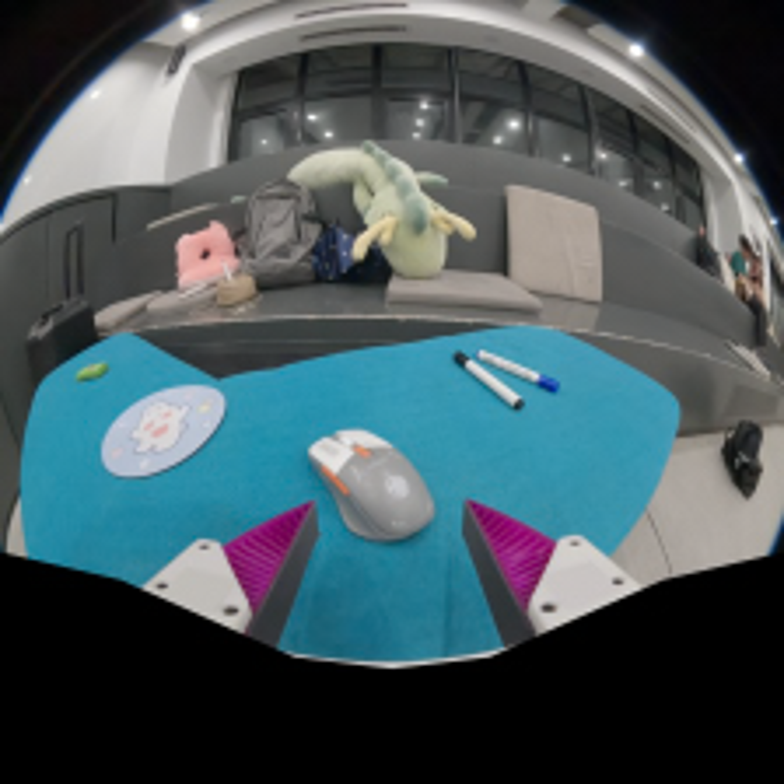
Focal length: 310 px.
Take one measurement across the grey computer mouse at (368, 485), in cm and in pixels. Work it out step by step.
Actual span ≈ 6.5 cm
Edges: (337, 503), (410, 462)
Span in pixels = √((410 - 337)² + (503 - 462)²) = 84 px
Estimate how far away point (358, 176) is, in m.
0.971
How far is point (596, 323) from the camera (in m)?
0.783
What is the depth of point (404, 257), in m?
0.916
